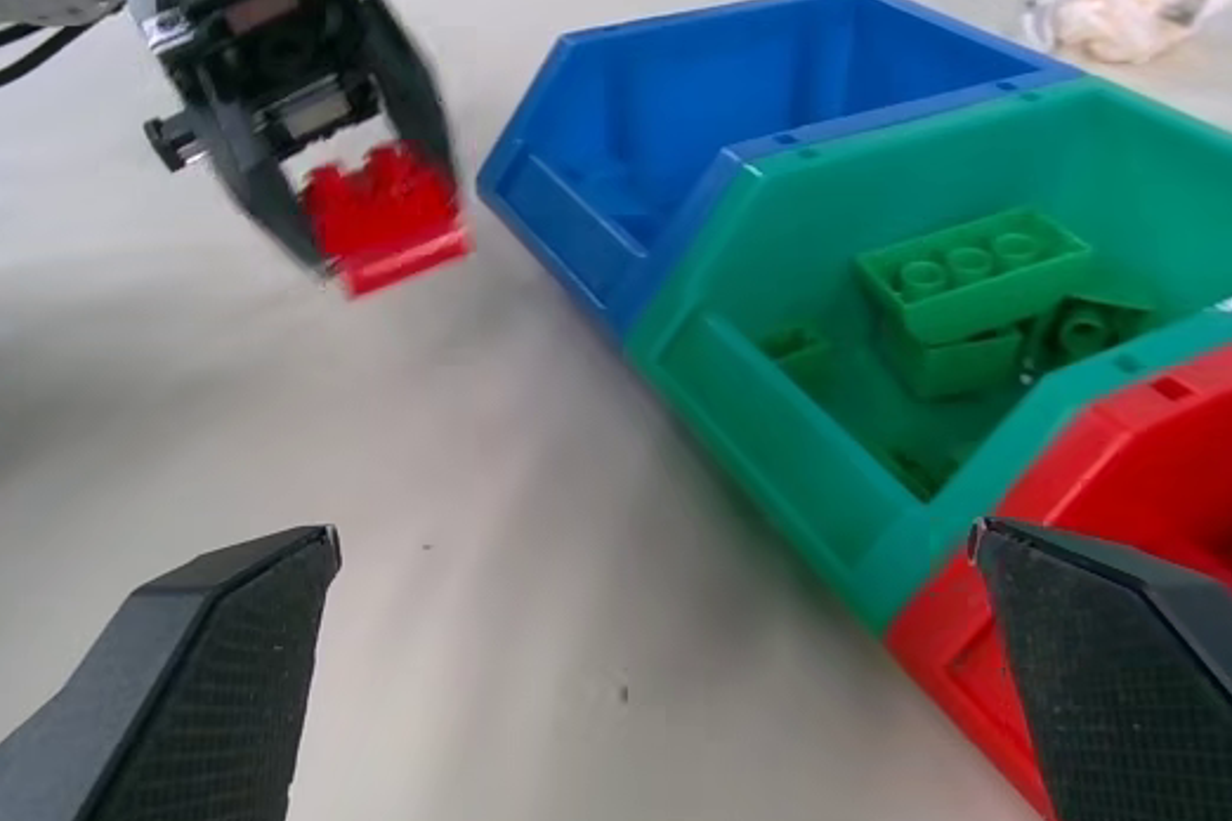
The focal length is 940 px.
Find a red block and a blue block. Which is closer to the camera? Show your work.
Red block: pixel (383, 218), depth ≈ 23.9 cm
Blue block: pixel (624, 142), depth ≈ 35.0 cm
Depths: 23.9 < 35.0
Closer: red block
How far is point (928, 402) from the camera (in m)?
0.29
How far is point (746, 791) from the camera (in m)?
0.20
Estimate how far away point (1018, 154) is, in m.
0.29
